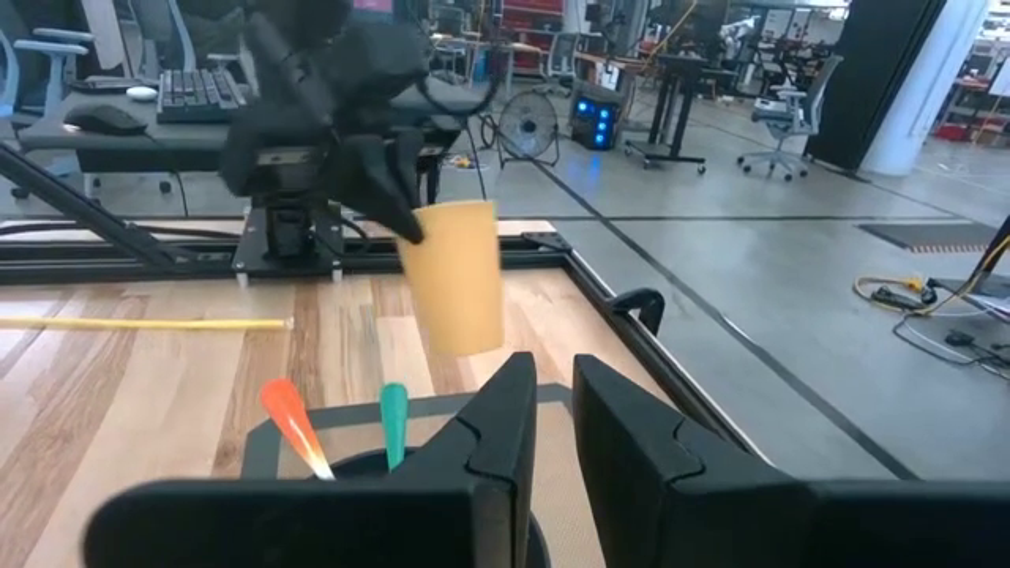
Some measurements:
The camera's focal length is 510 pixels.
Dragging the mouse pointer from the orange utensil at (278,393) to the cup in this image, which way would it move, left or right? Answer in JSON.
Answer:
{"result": "right"}
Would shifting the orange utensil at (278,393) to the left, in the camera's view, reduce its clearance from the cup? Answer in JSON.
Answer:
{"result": "no"}
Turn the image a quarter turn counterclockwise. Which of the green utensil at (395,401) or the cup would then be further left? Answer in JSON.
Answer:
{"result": "the cup"}
